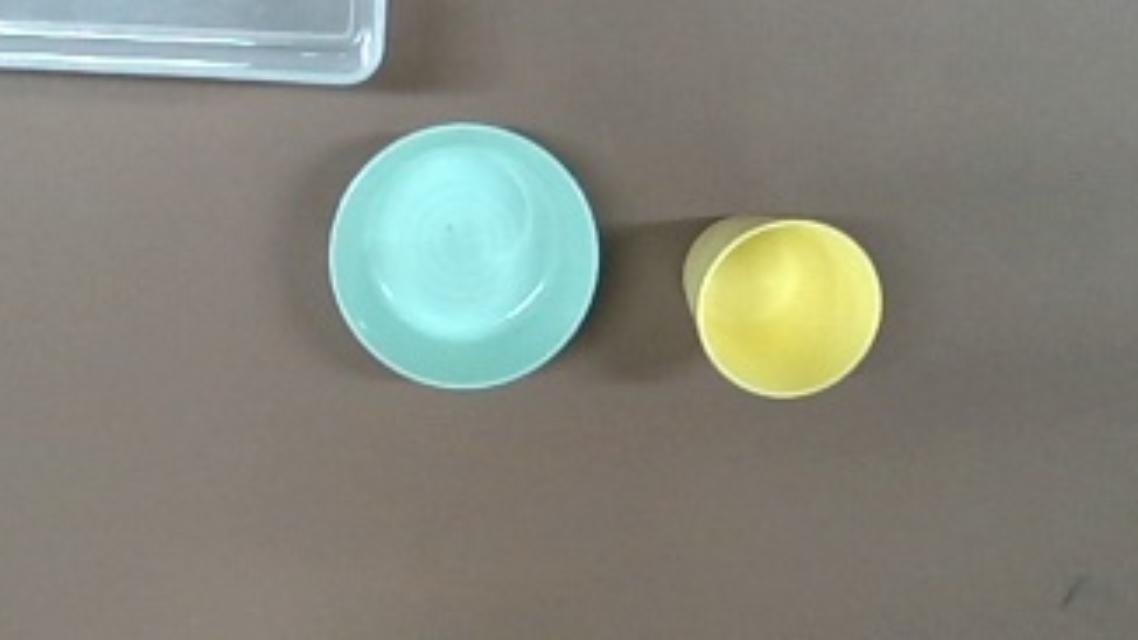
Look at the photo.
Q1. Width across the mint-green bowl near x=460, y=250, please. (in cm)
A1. Around 12.2cm, I'd say.

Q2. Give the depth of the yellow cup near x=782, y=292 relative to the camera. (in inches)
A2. Around 24.2in.

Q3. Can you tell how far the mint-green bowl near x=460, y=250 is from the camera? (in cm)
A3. It's roughly 64.9cm from the lens.

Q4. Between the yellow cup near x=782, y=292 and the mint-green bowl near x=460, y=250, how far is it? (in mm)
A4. Close to 150mm.

